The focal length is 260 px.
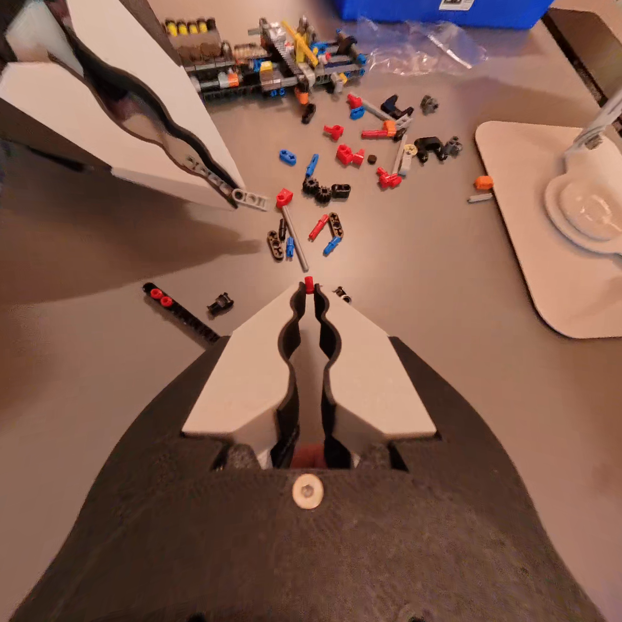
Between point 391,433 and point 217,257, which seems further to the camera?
point 217,257

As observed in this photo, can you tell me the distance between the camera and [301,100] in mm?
234

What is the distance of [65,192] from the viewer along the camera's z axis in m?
0.184

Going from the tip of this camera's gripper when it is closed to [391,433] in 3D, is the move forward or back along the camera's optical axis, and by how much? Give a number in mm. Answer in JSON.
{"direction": "back", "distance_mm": 89}

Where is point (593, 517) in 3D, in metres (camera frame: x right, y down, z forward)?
(0.176, 0.128, 0.162)

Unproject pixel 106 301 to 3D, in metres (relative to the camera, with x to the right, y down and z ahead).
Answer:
(-0.129, -0.006, 0.165)

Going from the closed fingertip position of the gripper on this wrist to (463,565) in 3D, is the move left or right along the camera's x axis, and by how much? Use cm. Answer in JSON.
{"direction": "right", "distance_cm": 2.3}

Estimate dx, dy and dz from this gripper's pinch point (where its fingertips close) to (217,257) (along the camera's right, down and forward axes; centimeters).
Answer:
(-6.7, -2.3, 3.2)

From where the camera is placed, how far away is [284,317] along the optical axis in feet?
0.339

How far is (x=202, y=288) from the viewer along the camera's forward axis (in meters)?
0.176

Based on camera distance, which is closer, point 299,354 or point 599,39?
point 299,354

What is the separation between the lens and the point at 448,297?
0.199m

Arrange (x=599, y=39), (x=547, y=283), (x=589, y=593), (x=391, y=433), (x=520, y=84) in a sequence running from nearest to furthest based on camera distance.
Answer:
(x=391, y=433) → (x=589, y=593) → (x=547, y=283) → (x=520, y=84) → (x=599, y=39)

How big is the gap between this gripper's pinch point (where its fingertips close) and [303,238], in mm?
62

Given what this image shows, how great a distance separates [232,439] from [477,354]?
0.187 meters

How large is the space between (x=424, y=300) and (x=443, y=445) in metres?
0.151

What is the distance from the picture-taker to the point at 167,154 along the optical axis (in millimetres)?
137

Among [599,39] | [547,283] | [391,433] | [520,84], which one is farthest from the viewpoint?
[599,39]

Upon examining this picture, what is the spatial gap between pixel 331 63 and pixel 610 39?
1.428ft

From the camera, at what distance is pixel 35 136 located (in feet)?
0.366

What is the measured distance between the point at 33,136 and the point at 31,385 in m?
0.126

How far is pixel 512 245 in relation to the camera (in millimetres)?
224

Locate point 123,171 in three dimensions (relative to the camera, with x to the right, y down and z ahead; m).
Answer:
(-0.094, -0.070, 0.131)

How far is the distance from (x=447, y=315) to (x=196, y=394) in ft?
0.597

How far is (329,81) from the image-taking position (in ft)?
0.830

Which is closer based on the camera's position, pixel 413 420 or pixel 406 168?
pixel 413 420

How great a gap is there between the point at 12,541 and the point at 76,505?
0.089 feet
